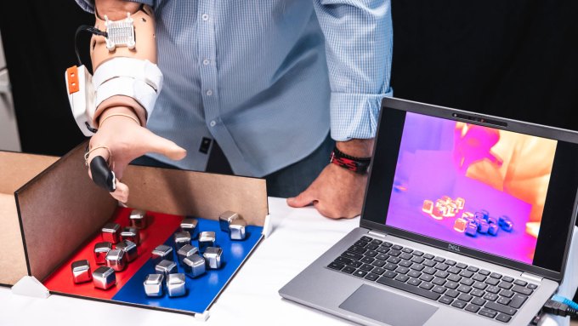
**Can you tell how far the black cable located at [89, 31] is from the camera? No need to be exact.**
Approx. 5 ft.

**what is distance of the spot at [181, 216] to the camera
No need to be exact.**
Approx. 5 ft.

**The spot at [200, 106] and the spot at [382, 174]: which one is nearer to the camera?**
The spot at [382, 174].

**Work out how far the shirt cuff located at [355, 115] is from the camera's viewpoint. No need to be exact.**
Approx. 5 ft.

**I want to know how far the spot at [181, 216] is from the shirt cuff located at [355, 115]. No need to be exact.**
Approx. 1 ft.

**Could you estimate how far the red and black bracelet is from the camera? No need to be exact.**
Approx. 5 ft.

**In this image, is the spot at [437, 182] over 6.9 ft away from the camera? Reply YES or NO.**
NO.

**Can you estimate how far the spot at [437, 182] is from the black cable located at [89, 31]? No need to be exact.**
Approx. 2 ft.

